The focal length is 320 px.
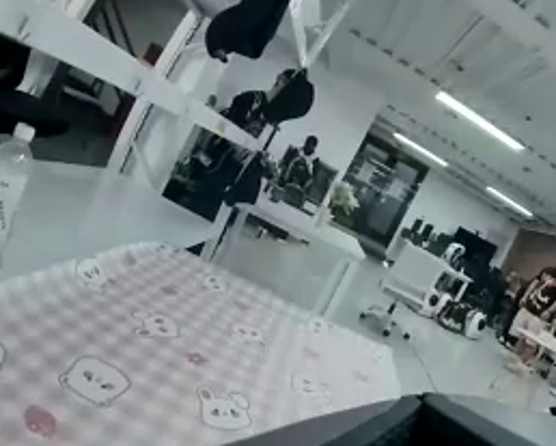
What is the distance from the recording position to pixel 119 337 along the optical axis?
1.652 ft

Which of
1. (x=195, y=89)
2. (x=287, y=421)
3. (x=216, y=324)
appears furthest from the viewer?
(x=195, y=89)

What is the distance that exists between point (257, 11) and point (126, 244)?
0.580 m

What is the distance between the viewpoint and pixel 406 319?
3263mm

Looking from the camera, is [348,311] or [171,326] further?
[348,311]

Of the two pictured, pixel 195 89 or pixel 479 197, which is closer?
pixel 195 89

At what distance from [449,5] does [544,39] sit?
86.1cm

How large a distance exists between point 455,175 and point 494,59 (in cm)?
168.5

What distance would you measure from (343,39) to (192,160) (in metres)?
2.727

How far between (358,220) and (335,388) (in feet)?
12.134

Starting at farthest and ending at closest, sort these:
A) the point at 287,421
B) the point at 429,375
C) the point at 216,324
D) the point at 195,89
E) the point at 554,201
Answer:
the point at 554,201
the point at 429,375
the point at 195,89
the point at 216,324
the point at 287,421

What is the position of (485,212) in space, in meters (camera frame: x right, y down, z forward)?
(2.621, -0.153, 3.589)

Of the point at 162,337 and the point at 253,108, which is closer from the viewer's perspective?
the point at 162,337

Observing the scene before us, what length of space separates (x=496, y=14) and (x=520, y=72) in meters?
0.841

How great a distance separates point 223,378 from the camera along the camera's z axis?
518 millimetres

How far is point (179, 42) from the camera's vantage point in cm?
150.1

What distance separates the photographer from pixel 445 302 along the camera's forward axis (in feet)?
12.210

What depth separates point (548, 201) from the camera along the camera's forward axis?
3108 millimetres

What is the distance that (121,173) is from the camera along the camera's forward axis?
1.580 m

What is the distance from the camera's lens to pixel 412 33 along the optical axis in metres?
2.818

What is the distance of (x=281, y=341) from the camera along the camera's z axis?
70.3cm

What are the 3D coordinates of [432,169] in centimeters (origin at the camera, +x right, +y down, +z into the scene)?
(188.7, -70.6, 375.2)

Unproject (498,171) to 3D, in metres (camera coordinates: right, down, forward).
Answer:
(2.654, -0.680, 3.346)
